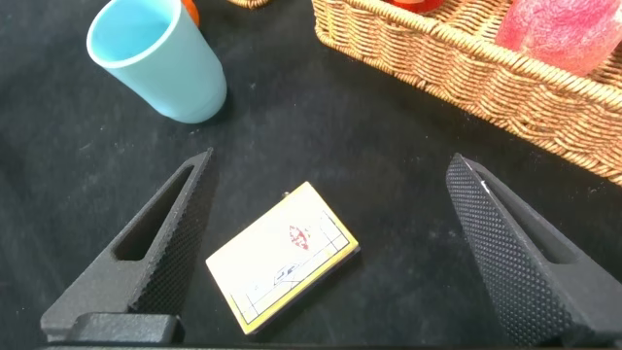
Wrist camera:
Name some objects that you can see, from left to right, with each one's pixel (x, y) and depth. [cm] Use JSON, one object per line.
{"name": "light blue cup", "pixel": [155, 48], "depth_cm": 21.9}
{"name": "yellow white card box", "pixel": [260, 270], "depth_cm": 22.3}
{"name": "wicker basket", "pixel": [450, 52], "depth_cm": 21.5}
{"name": "red fruit", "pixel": [573, 36], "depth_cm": 18.6}

